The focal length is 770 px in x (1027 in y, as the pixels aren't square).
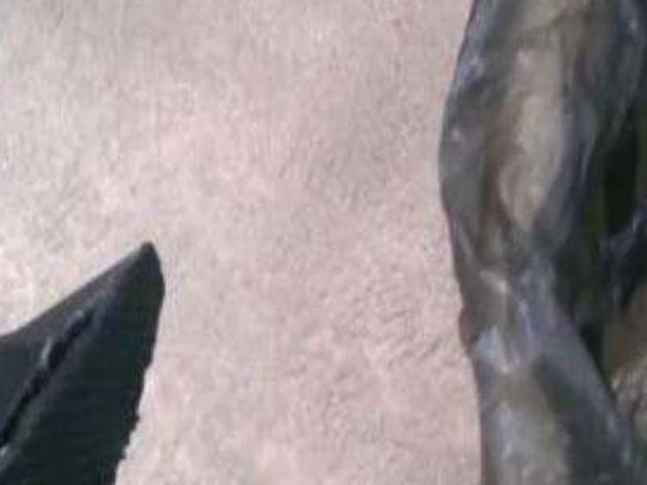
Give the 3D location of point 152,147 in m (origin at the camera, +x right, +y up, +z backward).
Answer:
(-0.094, 0.040, -0.452)

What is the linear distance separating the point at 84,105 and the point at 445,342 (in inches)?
9.19

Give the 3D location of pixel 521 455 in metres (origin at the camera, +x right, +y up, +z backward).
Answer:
(0.024, -0.020, -0.094)

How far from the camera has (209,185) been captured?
1.439 ft

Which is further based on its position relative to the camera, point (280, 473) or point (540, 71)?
point (280, 473)

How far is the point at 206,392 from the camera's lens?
39.5cm

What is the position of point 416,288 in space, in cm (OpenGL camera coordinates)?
(4.9, -1.8, -40.0)

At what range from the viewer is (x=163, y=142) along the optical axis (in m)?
0.453

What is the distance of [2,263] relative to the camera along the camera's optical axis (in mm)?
435

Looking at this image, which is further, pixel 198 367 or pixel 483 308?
pixel 198 367

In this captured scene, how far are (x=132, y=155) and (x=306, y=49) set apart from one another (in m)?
0.109

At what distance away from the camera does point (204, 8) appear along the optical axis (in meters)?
0.485

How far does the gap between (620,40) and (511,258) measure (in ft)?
0.143

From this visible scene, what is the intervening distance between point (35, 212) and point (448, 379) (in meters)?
0.234

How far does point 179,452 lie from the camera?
0.386m

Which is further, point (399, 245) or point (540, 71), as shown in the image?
point (399, 245)

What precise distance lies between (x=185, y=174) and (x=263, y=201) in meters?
0.046

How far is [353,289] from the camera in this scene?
1.329ft

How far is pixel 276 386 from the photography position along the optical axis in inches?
15.40

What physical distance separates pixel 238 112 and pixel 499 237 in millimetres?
359

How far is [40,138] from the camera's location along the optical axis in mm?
461
